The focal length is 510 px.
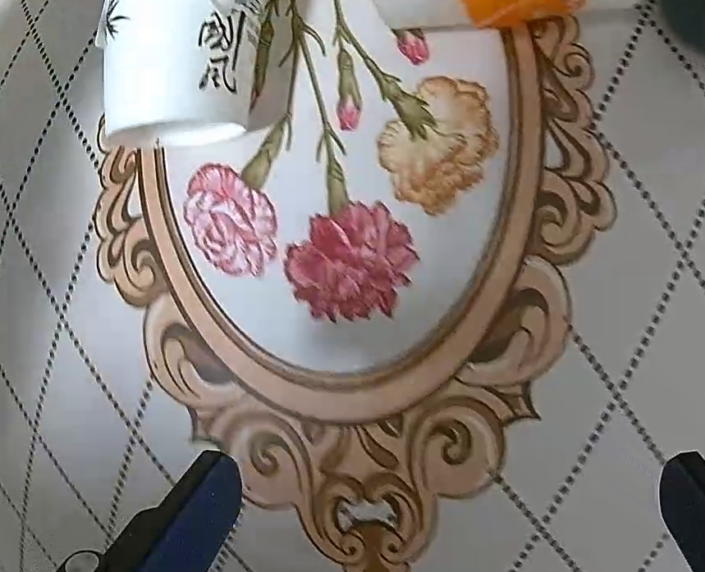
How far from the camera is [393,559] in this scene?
208mm

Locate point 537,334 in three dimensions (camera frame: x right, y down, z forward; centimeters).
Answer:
(7.6, 2.0, 19.6)

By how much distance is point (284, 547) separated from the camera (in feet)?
0.708

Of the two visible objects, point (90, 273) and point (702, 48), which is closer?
point (702, 48)

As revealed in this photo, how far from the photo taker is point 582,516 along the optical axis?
194 mm

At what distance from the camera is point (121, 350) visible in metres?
0.225

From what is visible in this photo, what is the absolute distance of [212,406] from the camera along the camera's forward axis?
218mm

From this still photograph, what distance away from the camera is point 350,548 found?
0.211m

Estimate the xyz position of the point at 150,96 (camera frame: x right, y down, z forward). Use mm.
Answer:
(-72, -65, 157)

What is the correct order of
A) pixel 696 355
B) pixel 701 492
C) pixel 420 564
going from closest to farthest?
pixel 701 492, pixel 696 355, pixel 420 564

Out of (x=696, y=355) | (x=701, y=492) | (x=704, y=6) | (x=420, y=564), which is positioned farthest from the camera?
(x=420, y=564)

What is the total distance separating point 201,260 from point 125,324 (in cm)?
5.1

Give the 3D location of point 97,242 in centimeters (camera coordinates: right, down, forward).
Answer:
(-12.7, -2.2, 22.6)

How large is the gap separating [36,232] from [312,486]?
194 mm

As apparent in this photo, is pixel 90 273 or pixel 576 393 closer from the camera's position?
pixel 576 393

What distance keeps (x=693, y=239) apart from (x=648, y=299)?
0.118 ft

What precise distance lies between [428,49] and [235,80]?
87 millimetres

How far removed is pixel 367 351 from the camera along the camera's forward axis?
20.7 cm

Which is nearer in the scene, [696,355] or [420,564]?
[696,355]

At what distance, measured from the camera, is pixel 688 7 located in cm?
15.4

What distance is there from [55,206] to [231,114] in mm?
131

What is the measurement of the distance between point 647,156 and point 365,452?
0.179 meters

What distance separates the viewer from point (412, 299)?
20.4 centimetres
